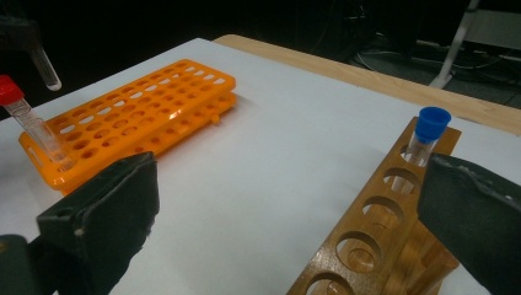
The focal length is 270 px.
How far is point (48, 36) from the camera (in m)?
0.879
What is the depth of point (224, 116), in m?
0.384
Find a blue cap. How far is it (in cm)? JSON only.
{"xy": [435, 118], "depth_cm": 15.4}
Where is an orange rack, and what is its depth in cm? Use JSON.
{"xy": [134, 121], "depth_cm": 30.9}
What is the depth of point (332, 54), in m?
1.621
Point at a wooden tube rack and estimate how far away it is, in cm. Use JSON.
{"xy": [380, 255], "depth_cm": 13.9}
